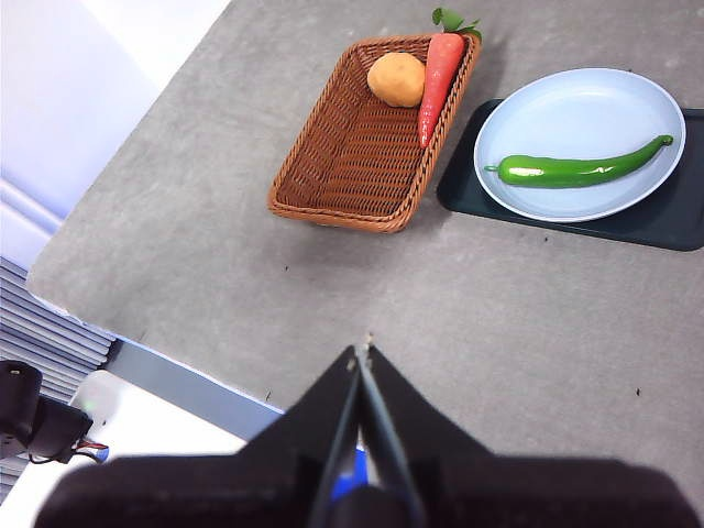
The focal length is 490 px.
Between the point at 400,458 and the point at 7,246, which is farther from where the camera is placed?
the point at 7,246

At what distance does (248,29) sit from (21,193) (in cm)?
82.7

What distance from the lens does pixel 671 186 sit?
1.531 feet

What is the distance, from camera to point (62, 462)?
0.55 metres

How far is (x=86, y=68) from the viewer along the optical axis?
1.28 meters

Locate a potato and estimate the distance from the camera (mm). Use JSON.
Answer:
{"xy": [395, 79], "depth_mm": 596}

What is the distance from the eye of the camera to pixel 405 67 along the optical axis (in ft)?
1.94

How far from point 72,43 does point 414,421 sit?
146.8cm

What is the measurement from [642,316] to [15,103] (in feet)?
4.63

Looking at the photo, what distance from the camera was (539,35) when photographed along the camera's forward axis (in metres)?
0.63

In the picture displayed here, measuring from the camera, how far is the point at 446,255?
1.720 feet

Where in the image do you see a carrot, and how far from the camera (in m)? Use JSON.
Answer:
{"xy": [441, 67], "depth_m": 0.569}

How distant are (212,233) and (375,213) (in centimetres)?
24.4

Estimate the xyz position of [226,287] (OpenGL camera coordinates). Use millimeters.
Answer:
(-168, -31, -619)

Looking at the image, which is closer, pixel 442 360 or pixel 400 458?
pixel 400 458

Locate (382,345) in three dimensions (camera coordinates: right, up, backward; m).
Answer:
(0.022, -0.085, -0.501)

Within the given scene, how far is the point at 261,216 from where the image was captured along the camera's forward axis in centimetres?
65.8

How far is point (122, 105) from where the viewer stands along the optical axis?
1.37 meters
